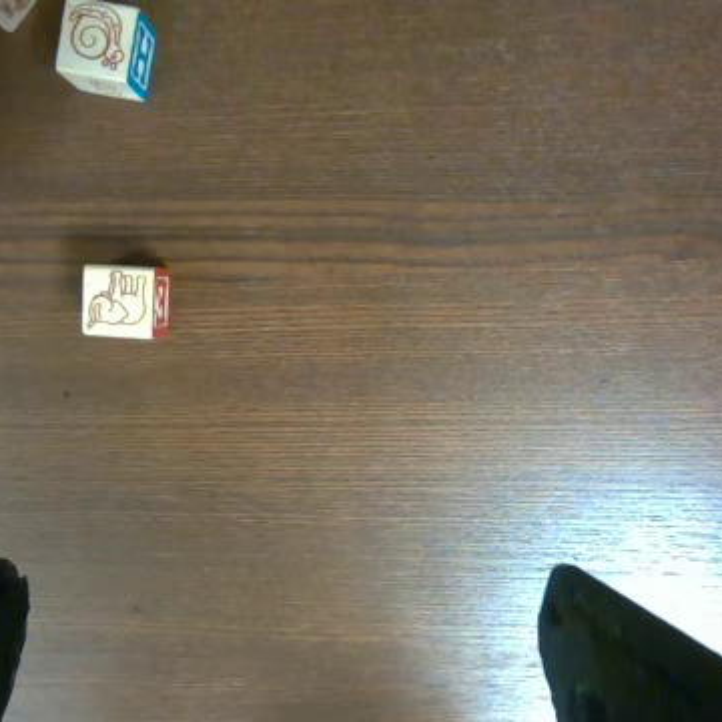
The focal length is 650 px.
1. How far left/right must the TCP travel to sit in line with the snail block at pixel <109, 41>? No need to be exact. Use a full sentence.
The arm's lateral step to align the jaws with the snail block at pixel <109, 41> is 70 mm to the left.
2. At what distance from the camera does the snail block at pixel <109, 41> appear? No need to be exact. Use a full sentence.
The distance between the lens and the snail block at pixel <109, 41> is 263 mm.
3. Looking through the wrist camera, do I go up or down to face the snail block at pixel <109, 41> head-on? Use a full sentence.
To be aimed dead at the snail block at pixel <109, 41>, I should move in my camera view up.
